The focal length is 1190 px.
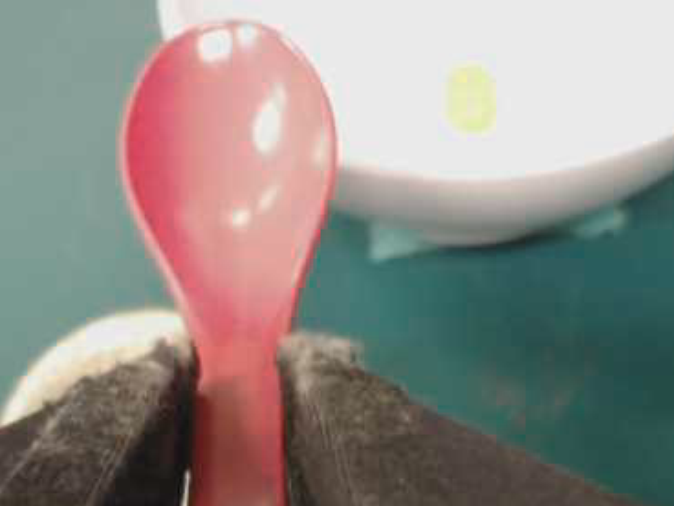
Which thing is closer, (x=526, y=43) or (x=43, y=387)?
(x=43, y=387)

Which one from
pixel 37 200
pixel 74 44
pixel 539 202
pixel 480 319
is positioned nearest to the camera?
pixel 539 202

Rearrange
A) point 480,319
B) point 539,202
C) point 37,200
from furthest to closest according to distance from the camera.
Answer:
point 37,200 → point 480,319 → point 539,202

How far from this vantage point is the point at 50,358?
26.8 cm

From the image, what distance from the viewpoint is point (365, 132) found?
331 mm

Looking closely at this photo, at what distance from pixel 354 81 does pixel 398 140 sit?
2.5 centimetres

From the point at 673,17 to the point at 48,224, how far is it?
177 mm

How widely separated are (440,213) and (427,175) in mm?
18

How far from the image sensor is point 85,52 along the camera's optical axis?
15.22 inches

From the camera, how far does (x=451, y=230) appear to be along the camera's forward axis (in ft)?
0.928

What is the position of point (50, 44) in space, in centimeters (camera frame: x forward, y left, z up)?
(39.1, 9.4, 6.8)

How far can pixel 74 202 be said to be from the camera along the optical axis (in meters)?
0.341

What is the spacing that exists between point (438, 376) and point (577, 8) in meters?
0.124

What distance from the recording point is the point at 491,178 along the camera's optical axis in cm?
24.8

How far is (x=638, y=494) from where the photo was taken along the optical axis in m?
0.264

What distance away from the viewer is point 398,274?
0.312 m

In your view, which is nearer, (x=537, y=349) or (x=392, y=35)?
(x=537, y=349)

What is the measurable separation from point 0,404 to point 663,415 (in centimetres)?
16.1

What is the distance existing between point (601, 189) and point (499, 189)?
23 millimetres

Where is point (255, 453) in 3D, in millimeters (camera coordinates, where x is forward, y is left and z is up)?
(157, 11, -27)

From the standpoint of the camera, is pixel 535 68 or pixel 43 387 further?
pixel 535 68

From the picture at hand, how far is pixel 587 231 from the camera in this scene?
0.316 meters

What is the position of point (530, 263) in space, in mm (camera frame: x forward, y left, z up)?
(311, -50, -3)
